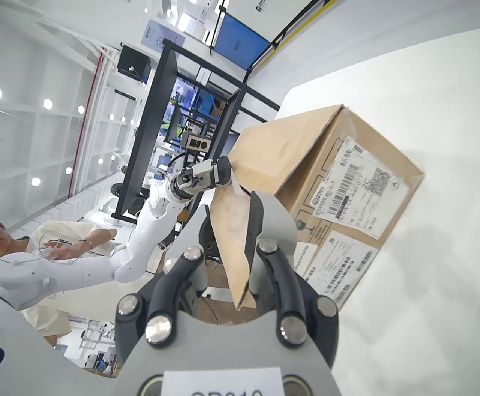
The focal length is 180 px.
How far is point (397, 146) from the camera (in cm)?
25.4
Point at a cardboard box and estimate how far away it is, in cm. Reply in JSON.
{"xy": [345, 186], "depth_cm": 18.9}
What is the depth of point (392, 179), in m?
0.202
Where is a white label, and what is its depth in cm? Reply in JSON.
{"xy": [359, 194], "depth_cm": 19.7}
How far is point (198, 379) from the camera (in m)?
0.048
